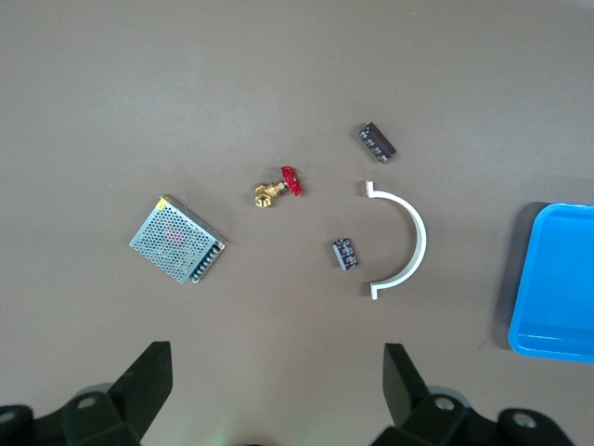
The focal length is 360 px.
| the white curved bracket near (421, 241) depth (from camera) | 58.5 cm. |
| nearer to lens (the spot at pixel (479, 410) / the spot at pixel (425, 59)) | The spot at pixel (425, 59). |
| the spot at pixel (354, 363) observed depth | 65.1 cm. |
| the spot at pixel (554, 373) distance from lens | 64.6 cm. |
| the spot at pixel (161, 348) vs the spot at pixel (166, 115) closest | The spot at pixel (161, 348). |
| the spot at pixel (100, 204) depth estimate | 61.0 cm. |
